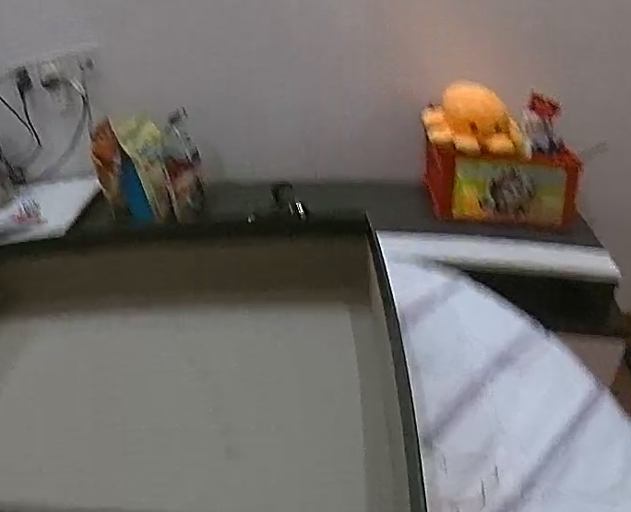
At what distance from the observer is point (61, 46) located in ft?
4.002

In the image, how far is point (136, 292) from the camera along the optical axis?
0.383 m

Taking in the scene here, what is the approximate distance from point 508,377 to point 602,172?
1.249 meters

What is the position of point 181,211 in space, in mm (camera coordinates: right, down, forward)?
(-282, -98, 1207)

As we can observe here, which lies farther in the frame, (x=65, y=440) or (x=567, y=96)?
(x=567, y=96)

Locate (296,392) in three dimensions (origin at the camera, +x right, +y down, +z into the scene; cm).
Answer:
(-1.0, 7.3, 30.0)

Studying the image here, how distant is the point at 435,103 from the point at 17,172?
1.062 metres

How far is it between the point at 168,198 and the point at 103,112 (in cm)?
33.1

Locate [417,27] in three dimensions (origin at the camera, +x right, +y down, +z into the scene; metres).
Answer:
(0.258, -0.522, 1.213)

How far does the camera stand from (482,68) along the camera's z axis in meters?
1.248

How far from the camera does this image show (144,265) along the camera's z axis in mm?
377

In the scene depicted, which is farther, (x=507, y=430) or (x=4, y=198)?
(x=4, y=198)

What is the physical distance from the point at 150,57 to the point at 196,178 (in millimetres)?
326

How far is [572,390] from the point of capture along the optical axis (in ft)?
1.003

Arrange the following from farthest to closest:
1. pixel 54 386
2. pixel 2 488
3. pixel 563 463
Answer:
pixel 54 386, pixel 563 463, pixel 2 488

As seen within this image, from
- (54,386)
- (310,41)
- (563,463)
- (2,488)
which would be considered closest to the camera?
(2,488)

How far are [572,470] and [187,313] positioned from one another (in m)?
0.252

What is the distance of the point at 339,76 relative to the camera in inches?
50.12

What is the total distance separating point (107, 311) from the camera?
1.213ft

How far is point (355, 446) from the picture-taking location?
26.8 cm

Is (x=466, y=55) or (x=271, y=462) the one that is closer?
(x=271, y=462)

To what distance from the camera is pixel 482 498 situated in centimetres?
24.2

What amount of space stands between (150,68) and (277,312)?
3.515ft
